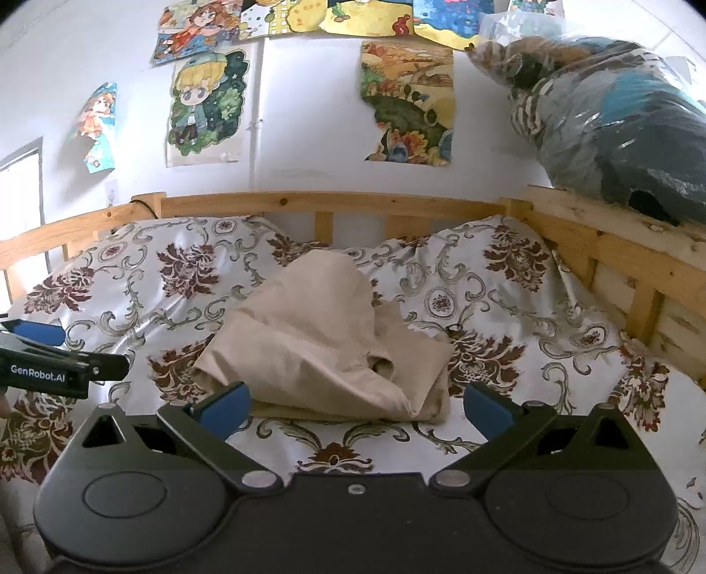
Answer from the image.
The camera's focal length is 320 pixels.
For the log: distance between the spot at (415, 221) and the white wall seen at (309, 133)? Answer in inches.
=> 15.2 in.
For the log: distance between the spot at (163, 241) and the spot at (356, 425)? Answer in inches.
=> 23.3 in.
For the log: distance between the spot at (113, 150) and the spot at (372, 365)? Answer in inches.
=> 41.8 in.
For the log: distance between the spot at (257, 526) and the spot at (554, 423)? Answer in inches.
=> 3.0 in.
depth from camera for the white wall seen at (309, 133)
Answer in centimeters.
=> 82.7 cm.
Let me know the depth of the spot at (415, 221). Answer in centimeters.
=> 84.7 cm.
